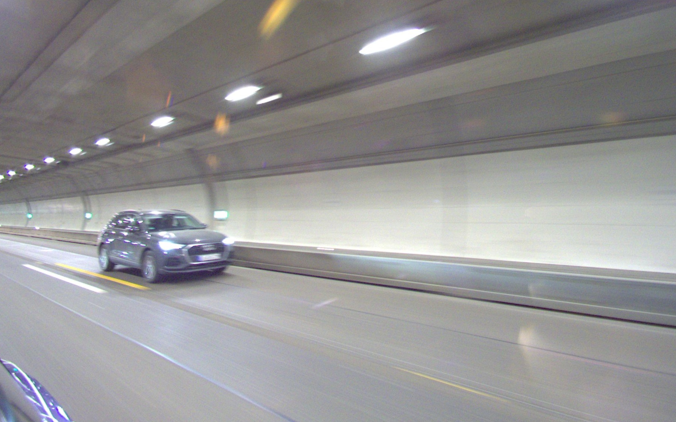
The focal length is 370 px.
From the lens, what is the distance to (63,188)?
3409 centimetres

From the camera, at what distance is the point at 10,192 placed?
46542 mm

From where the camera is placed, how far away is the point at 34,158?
2382 cm

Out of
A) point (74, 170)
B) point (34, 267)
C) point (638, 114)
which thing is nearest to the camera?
point (638, 114)

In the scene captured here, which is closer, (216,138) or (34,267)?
(34,267)

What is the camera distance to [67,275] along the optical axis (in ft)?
29.4

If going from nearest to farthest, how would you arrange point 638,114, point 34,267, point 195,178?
point 638,114 < point 34,267 < point 195,178

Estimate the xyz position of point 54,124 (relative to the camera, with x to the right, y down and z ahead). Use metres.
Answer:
(-11.89, -3.51, 15.34)

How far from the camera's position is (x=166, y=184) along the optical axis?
22.4 meters

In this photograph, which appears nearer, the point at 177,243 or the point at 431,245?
the point at 177,243

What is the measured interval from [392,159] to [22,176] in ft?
121

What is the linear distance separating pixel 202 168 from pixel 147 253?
437 inches

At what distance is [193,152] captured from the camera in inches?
744

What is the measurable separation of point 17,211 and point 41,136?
41423mm

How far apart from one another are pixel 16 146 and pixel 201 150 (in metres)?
11.1

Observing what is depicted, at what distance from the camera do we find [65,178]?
31898 mm

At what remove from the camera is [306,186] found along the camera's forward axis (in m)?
15.2

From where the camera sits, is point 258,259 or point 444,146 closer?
point 258,259

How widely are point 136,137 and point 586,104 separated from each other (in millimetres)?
17569

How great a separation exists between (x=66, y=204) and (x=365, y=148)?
34.9 m

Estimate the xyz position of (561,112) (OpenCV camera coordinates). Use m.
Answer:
(5.44, -2.33, 9.15)

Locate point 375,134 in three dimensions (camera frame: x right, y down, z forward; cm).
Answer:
(127, -249, 1242)

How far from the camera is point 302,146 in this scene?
1452 centimetres
